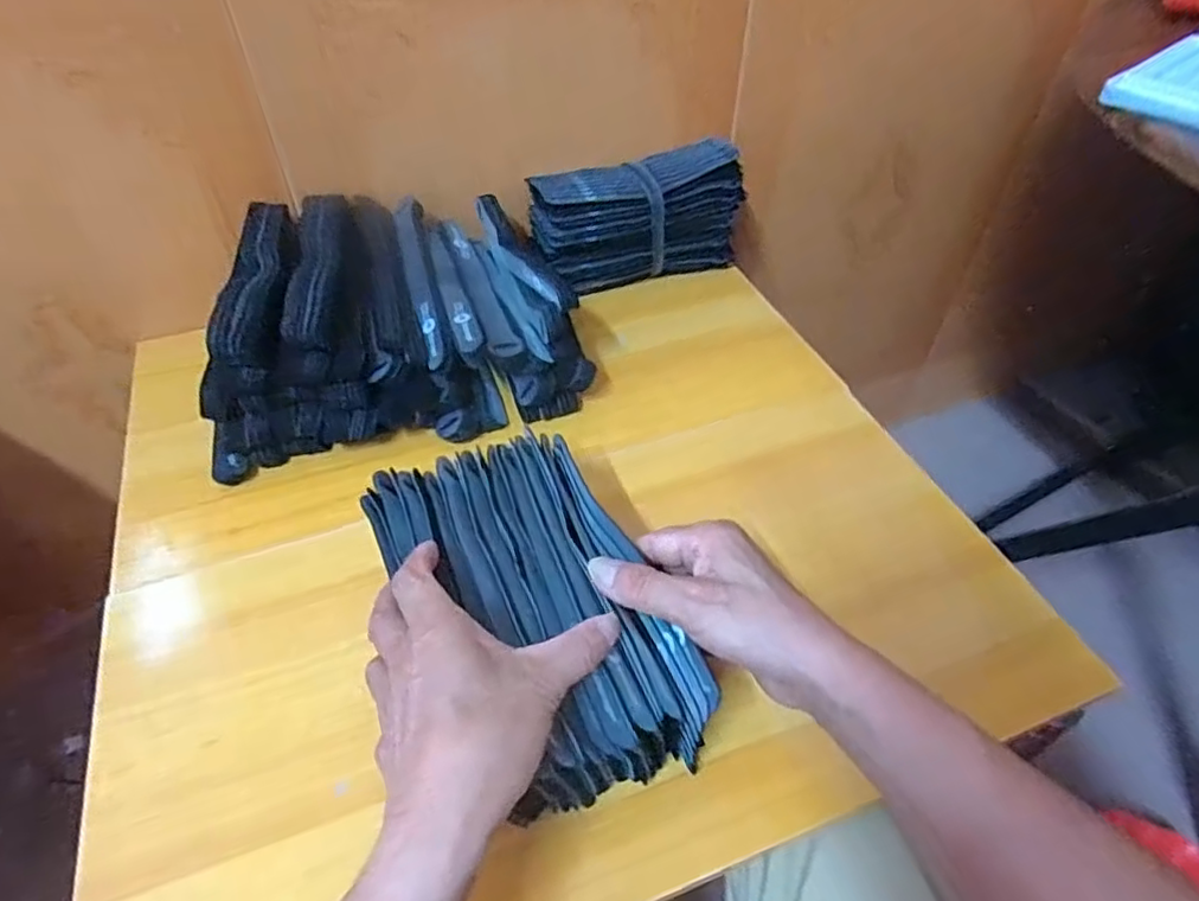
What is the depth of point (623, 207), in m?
0.658
